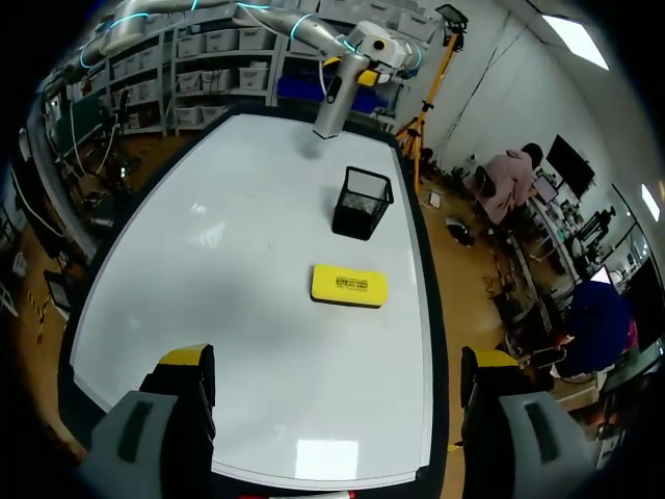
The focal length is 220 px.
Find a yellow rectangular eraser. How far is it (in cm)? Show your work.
Position in the image: (336, 285)
Edges: (312, 281), (386, 292)
Apparent span = √((386 − 312)² + (292 − 281)²) = 75 px
Actual span ≈ 10.7 cm
Distance = focal length × actual span ÷ apparent span = 220 × 10.7 ÷ 75 = 31.4 cm
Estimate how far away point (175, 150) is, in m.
1.569
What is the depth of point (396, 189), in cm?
52.7
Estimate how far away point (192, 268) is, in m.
0.280
